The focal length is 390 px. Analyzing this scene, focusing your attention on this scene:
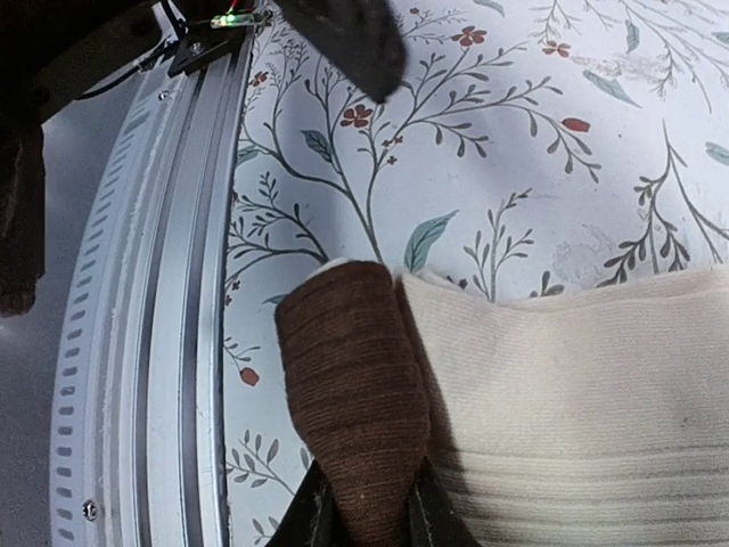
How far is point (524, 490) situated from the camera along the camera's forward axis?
83mm

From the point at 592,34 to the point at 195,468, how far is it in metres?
0.262

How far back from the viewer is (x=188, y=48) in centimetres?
27.0

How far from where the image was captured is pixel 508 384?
0.312ft

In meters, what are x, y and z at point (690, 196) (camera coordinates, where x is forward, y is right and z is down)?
(0.103, 0.115, -0.026)

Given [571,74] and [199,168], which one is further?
[199,168]

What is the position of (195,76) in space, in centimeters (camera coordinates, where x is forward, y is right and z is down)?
(25.5, -13.2, -15.0)

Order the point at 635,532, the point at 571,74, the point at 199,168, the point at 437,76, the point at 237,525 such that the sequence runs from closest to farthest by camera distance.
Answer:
1. the point at 635,532
2. the point at 237,525
3. the point at 571,74
4. the point at 437,76
5. the point at 199,168

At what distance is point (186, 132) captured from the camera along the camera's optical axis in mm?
218

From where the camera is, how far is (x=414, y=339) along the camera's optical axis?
0.334ft

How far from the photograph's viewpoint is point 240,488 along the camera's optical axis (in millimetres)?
114

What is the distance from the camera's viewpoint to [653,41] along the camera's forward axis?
13.5 centimetres

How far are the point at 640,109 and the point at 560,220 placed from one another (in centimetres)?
6.9

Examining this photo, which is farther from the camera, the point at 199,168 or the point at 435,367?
the point at 199,168

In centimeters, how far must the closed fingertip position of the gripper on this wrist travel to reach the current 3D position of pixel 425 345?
3.6

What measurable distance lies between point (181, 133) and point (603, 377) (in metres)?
0.252

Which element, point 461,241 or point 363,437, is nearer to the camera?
point 363,437

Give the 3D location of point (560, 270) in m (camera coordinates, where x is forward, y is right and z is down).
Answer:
(0.111, 0.061, 0.000)

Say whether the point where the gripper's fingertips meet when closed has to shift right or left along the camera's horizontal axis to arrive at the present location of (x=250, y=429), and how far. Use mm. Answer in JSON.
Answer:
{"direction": "left", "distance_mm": 41}

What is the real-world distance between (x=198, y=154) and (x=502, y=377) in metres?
0.193

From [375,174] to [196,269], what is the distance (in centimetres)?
8.8

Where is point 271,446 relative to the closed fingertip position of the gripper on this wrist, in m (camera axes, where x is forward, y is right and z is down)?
(0.023, -0.032, 0.005)

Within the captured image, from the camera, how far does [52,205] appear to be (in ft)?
0.856

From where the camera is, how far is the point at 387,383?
0.265 ft

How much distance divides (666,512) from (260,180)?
0.649 ft

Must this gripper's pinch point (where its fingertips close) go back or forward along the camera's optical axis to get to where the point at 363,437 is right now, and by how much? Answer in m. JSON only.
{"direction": "back", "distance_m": 0.019}

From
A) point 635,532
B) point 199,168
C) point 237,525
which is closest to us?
point 635,532
